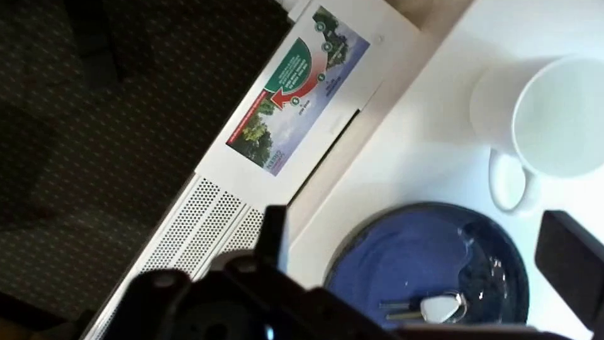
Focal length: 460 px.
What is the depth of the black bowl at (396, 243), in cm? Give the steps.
True size ≈ 16.3 cm
Opposite edges: (330, 267), (521, 260)
Size in pixels = √((521 - 330)² + (267 - 260)²) = 191 px
Depth = focal length × true size / size in pixels = 460 × 16.3 / 191 = 39.3 cm
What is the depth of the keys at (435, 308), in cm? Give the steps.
True size ≈ 7.5 cm
Opposite edges: (387, 313), (465, 305)
Size in pixels = √((465 - 387)² + (313 - 305)²) = 78 px
Depth = focal length × true size / size in pixels = 460 × 7.5 / 78 = 44.2 cm
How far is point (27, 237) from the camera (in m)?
1.190
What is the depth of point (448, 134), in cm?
42.5
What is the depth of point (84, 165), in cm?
116.0
